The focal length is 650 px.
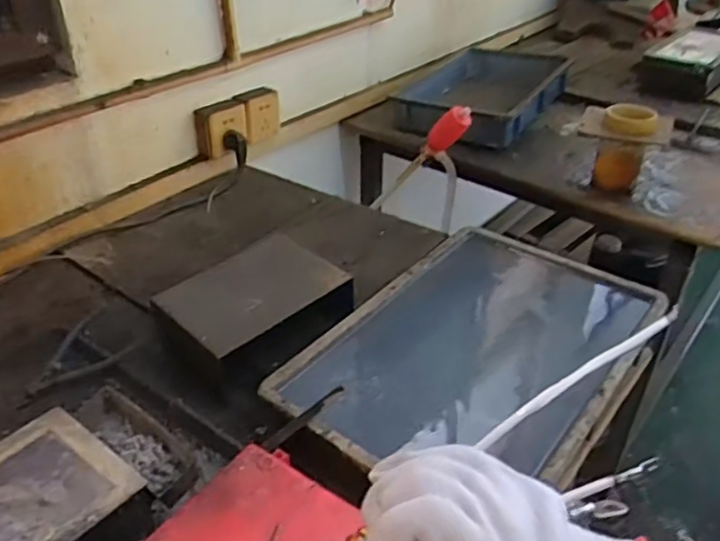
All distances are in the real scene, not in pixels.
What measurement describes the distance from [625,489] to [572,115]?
3.178 feet

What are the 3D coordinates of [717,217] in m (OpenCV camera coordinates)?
(0.664, -0.098, 1.203)

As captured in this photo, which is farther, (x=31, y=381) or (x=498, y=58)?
(x=498, y=58)

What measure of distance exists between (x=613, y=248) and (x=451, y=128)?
1021mm

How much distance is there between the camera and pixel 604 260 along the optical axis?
7.081 ft

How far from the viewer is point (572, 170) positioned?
1351 mm

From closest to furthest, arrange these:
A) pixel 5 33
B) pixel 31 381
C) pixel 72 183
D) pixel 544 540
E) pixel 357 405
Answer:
pixel 544 540, pixel 357 405, pixel 31 381, pixel 5 33, pixel 72 183

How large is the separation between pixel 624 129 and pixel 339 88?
639mm

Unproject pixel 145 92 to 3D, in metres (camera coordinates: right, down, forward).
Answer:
(-0.357, -0.296, 1.081)

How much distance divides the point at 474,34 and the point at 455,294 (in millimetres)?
1271

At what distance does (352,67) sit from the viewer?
1501 mm

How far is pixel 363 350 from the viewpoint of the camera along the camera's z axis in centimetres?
72.4

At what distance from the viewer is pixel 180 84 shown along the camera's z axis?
3.744 feet

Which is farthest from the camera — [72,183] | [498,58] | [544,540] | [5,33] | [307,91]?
[498,58]

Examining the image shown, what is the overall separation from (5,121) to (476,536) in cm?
88.0

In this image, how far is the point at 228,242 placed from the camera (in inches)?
41.35

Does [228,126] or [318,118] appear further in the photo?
[318,118]

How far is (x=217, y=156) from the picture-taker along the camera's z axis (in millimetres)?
1204

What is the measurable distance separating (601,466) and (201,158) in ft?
3.705

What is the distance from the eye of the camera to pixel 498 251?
3.004ft

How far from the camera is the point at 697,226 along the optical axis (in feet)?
3.884

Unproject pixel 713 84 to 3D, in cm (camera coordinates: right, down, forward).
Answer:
(91.9, -48.3, 168.5)
